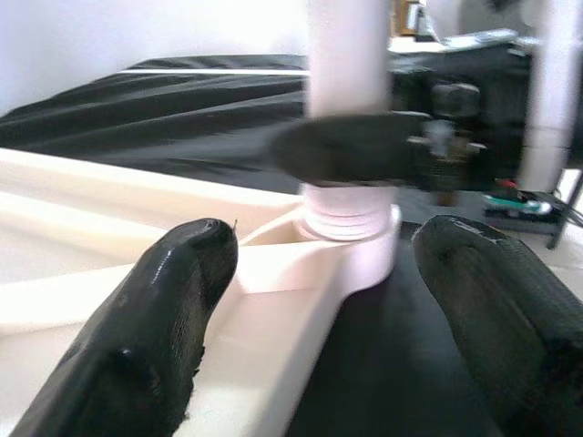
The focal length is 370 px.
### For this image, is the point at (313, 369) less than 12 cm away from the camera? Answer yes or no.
No.

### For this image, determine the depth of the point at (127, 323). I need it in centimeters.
Around 5.9 cm.

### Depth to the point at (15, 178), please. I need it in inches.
Around 11.2 in.

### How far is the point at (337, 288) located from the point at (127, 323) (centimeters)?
Around 14.2 cm.

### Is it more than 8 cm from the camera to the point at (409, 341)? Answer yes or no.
Yes.

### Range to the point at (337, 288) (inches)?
Around 7.5 in.

